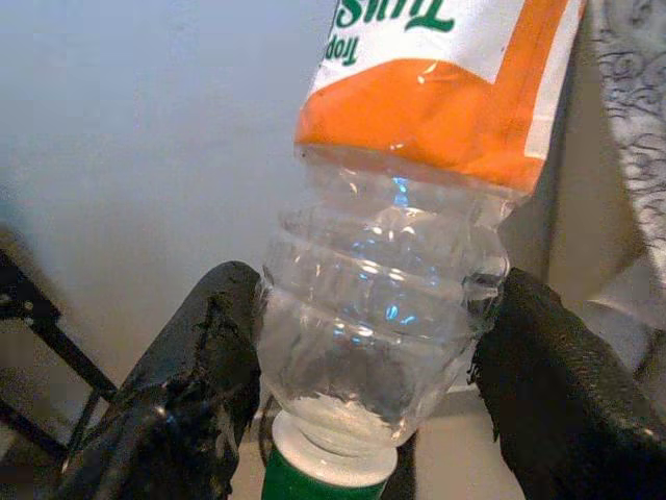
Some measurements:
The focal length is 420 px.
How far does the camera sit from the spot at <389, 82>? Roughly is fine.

About 0.06 meters from the camera.

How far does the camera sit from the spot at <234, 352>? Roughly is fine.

About 0.07 meters from the camera.

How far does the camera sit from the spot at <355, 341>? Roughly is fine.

About 0.08 meters from the camera.

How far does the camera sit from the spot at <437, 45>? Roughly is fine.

About 0.06 meters from the camera.

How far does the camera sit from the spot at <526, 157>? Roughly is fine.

About 0.07 meters from the camera.

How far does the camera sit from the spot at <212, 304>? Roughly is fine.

About 0.08 meters from the camera.

